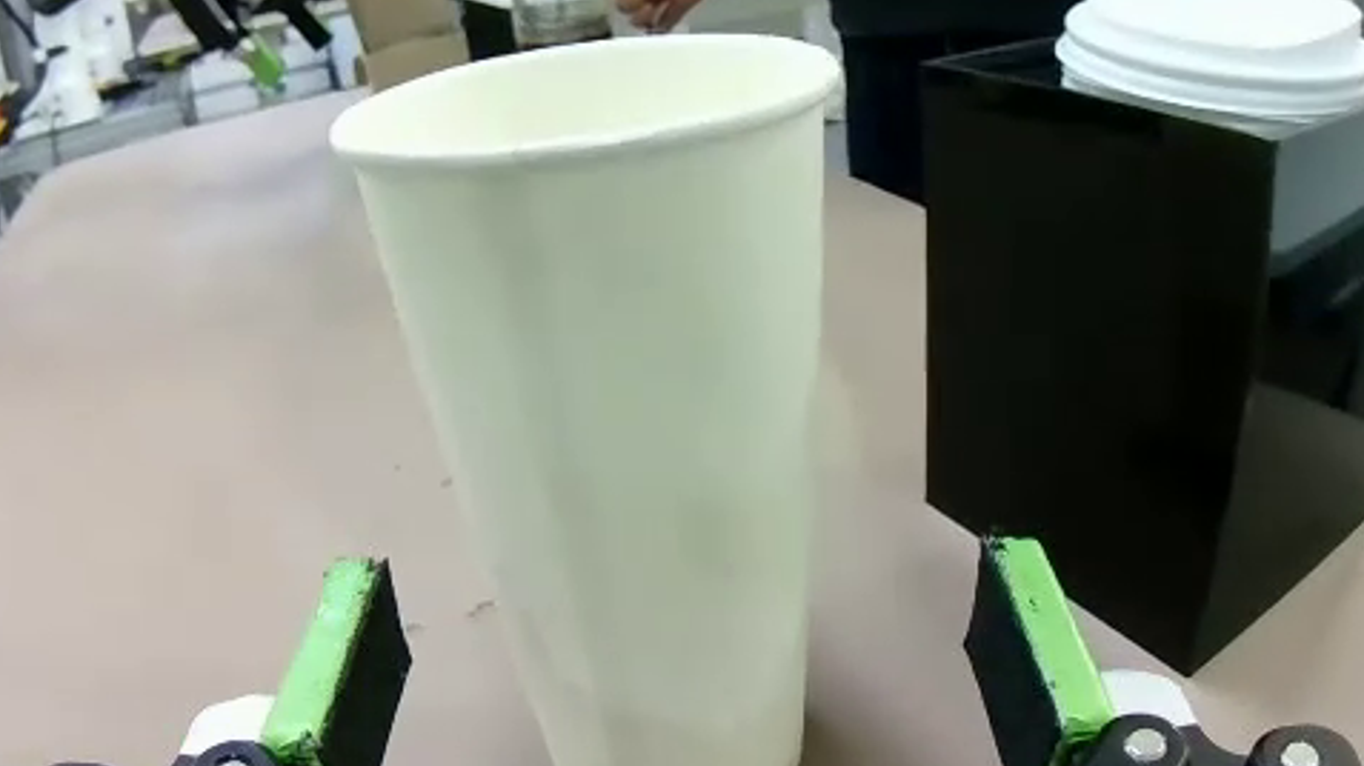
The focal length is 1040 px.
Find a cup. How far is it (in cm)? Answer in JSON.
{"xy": [601, 433], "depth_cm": 16.0}
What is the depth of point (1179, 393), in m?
0.215
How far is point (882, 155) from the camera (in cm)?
73.0
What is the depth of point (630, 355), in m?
0.154
